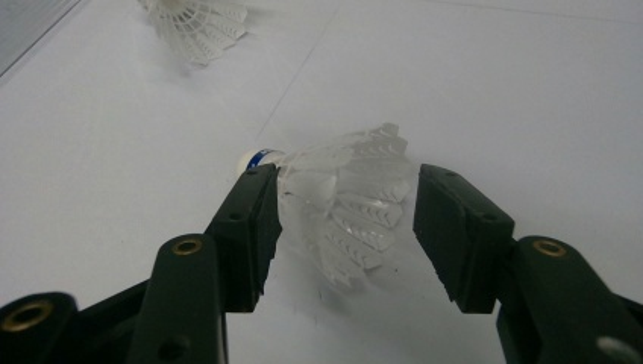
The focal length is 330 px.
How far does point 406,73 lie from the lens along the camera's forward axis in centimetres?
19.4

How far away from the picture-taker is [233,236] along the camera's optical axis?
0.073 meters

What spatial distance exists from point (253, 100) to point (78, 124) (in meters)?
0.130

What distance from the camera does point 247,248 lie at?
0.243 feet

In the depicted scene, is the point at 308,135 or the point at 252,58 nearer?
the point at 308,135

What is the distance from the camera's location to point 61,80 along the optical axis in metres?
0.257

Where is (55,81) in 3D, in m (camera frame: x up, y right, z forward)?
(0.079, -0.208, 0.257)

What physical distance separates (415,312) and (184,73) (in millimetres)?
211

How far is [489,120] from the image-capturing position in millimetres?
170

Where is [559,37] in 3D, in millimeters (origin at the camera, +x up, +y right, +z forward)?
(82, 135, 186)

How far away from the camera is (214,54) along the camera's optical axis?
0.235 metres

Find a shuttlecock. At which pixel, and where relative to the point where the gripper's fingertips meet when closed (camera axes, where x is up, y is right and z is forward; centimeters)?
[345, 199], offset (-0.2, 0.3, 5.1)

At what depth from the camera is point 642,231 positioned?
0.134 metres

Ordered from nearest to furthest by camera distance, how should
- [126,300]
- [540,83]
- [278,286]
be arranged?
[126,300] < [278,286] < [540,83]

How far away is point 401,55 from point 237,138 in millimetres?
111

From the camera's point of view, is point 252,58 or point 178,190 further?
point 252,58

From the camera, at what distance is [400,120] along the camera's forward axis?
18.0 centimetres

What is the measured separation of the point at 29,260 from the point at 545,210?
269mm
